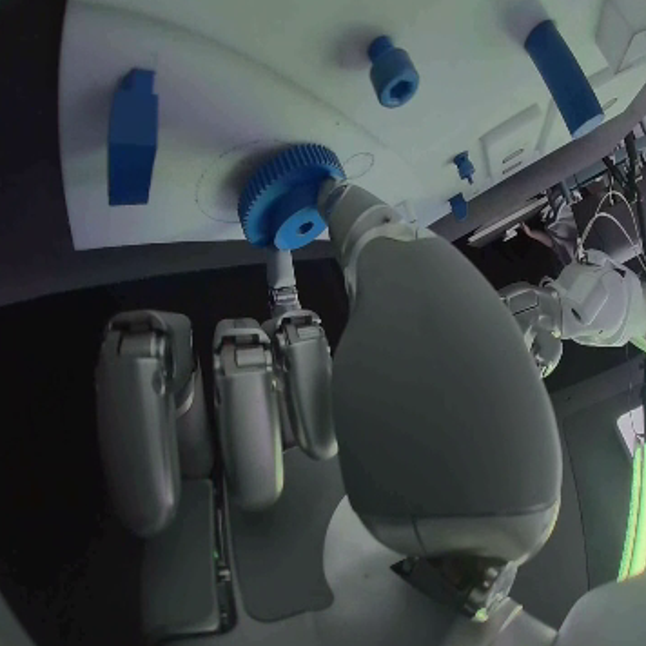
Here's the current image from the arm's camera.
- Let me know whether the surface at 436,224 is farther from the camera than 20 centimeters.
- Yep.
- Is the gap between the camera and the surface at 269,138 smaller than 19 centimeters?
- Yep.
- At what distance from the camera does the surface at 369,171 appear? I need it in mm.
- 148 millimeters.
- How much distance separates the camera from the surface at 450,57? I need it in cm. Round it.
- 6 centimeters.
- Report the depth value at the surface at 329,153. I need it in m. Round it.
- 0.11 meters.
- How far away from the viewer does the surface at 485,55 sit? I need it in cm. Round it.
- 6 centimeters.
